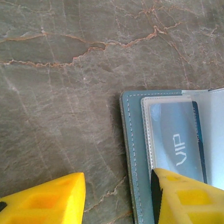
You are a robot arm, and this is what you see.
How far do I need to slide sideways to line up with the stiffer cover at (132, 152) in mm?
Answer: Right by 7 mm.
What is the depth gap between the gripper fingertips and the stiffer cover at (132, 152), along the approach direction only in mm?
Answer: 19 mm.
